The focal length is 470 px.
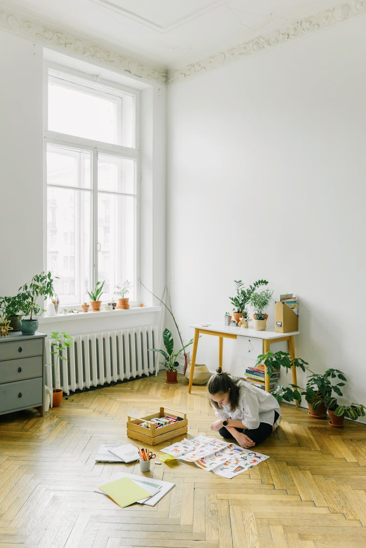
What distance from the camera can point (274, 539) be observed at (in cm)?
228

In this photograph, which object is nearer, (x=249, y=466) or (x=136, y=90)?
(x=249, y=466)

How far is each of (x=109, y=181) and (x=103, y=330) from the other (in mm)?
1708

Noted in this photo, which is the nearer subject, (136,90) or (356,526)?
(356,526)

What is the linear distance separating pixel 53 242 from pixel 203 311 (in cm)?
177

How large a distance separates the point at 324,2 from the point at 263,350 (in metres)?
2.99

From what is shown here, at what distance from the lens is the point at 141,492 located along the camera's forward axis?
8.86 ft

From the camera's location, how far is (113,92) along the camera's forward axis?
18.0ft

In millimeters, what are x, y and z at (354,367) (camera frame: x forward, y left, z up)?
(3969, -1433, -783)

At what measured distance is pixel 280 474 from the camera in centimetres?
296

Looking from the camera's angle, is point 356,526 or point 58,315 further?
point 58,315

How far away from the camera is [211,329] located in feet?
14.7

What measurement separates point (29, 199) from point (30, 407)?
1866 millimetres

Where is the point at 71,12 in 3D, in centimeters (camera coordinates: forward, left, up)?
(432, 102, 239)

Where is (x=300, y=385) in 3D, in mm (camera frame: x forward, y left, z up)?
(4324, -1072, -1018)

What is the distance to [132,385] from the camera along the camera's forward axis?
5023 mm

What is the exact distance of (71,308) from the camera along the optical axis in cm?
498

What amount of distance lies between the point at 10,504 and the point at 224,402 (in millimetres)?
1484

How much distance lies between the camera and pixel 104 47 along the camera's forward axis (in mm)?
4953

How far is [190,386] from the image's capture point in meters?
4.77

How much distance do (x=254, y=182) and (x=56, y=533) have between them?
3479 mm

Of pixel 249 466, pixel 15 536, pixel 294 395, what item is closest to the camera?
pixel 15 536

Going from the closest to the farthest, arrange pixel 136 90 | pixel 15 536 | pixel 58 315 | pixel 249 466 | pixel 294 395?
pixel 15 536
pixel 249 466
pixel 294 395
pixel 58 315
pixel 136 90
